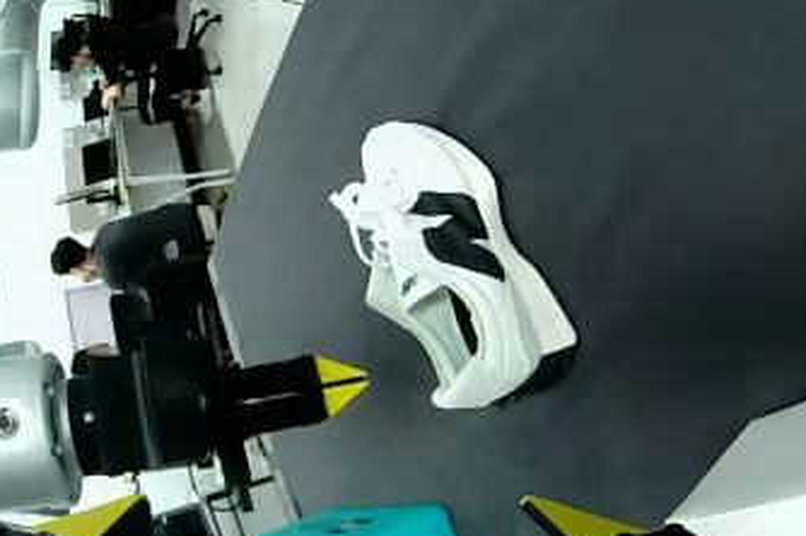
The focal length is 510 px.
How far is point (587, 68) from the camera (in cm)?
31.0
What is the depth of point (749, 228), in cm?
23.3
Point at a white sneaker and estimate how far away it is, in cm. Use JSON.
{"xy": [450, 278], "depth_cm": 37.8}
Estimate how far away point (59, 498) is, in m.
0.242
